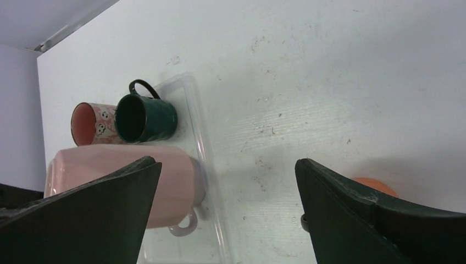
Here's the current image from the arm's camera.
Query: If the arm jogs its gripper a bit to the right in the camera image, does that move it away from or toward the pink mug at <93, 115>?
Result: Away from
Query: Reading the photo left to right like a line of English text, do you come to the dark teal mug at <146, 112> after or before the photo's centre?
Result: Before
Query: With the camera held level facing north, which way from centre lies the handle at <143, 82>, east or west?
Result: West
Query: If the handle swapped spots with whatever lies at the centre of the frame, would the handle head right or left?
Result: Right
